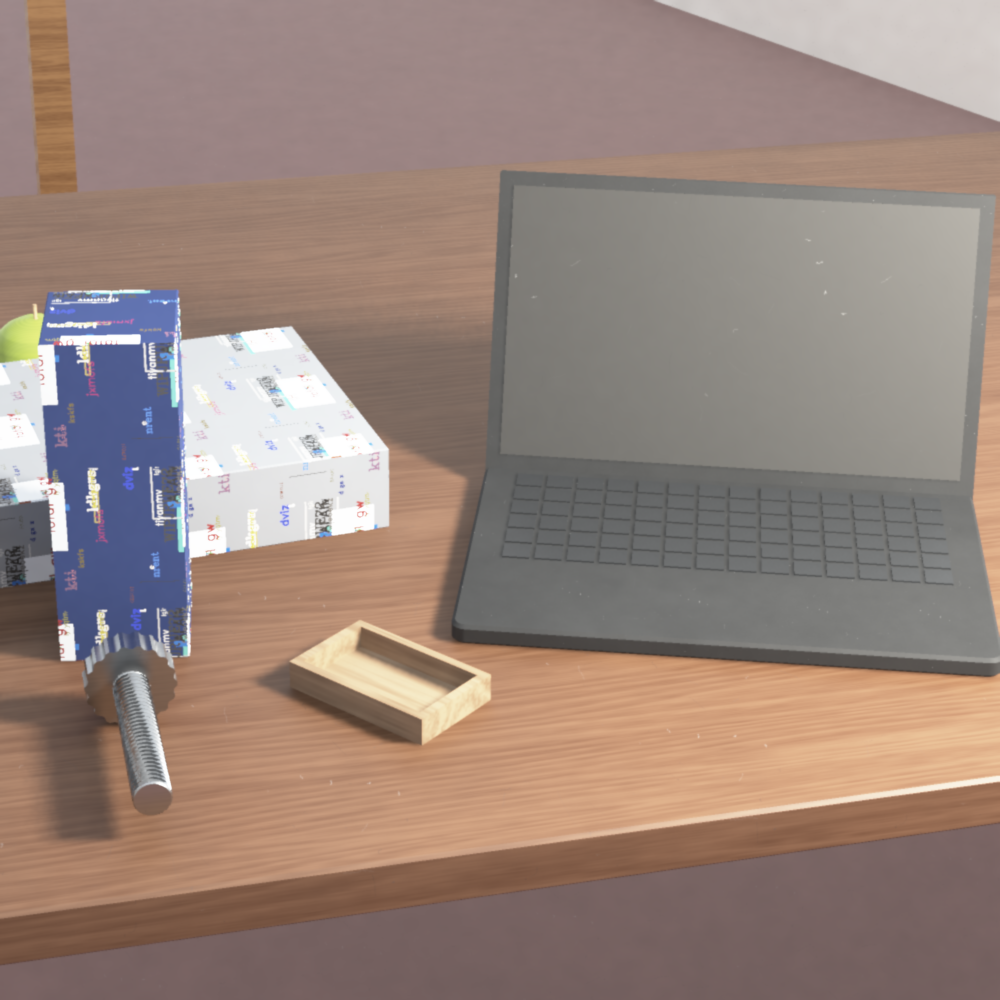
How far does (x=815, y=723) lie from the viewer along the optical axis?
4.085 ft

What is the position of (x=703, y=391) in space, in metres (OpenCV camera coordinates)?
(0.128, -0.068, 1.469)

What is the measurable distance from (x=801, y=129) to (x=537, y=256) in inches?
118.27

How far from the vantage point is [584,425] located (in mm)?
1477

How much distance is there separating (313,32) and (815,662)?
3.79 meters

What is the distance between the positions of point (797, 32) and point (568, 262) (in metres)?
3.51

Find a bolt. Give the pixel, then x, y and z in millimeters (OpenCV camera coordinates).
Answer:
[135,702], at (-185, 103, 1187)

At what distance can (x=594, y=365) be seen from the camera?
4.831 ft

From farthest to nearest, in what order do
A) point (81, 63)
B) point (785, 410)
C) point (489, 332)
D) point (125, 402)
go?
point (81, 63) → point (489, 332) → point (785, 410) → point (125, 402)

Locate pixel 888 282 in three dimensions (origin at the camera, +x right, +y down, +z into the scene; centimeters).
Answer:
(24.1, -13.5, 145.2)

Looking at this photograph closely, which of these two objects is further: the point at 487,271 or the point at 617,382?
the point at 487,271

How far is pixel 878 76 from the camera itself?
4674 millimetres

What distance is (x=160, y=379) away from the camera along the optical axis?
121.6 centimetres

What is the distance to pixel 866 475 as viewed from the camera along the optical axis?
1.47 metres

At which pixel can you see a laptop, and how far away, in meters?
[735,425], 1.470 meters

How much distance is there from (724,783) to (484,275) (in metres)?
0.71

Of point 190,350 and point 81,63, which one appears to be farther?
point 81,63

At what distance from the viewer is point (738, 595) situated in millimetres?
1344

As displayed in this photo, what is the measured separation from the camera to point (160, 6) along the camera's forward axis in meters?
5.05
